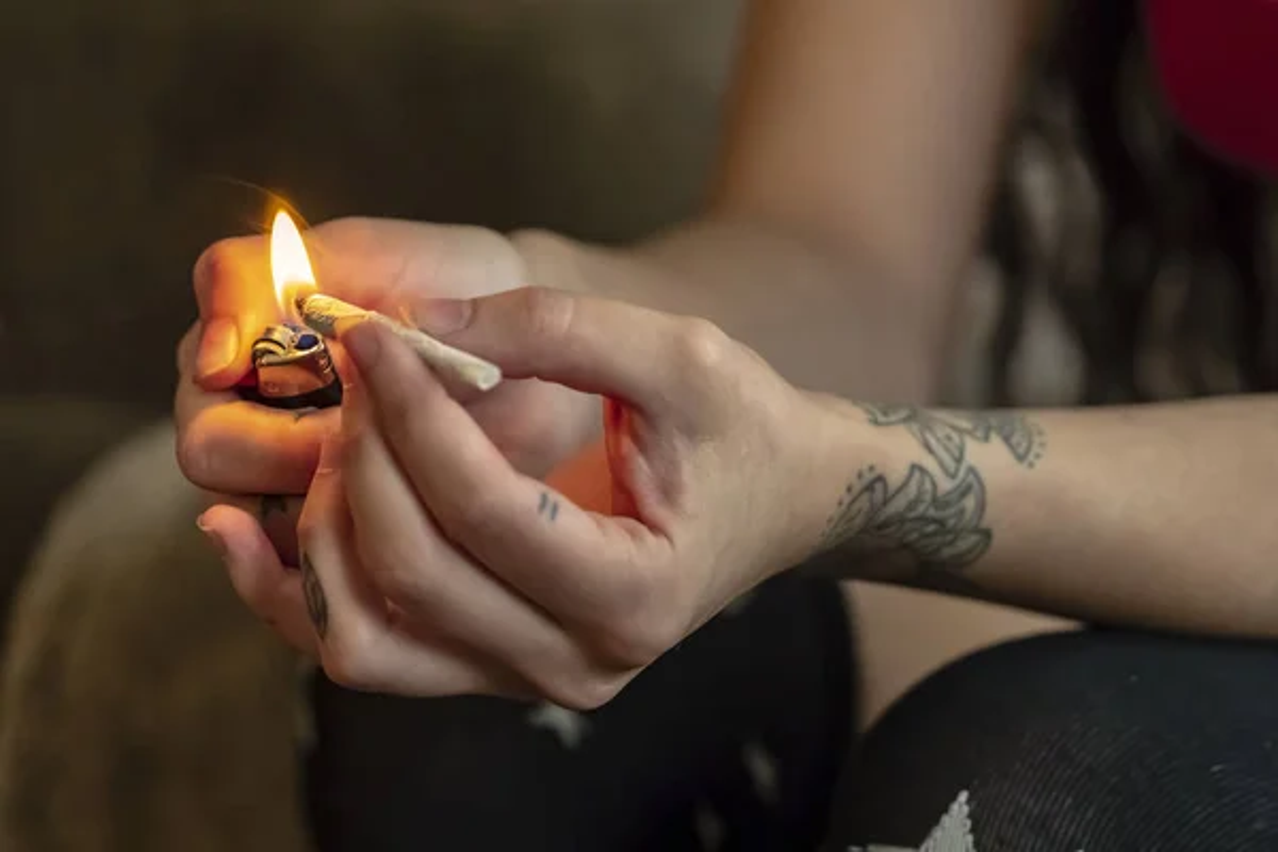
(1) What's the grasp width for the lighter? In cm, please. Leave out the unit.
Solution: 2.4
(2) Say the depth of the lighter. In cm, please. Leave out the unit.
Solution: 57.3
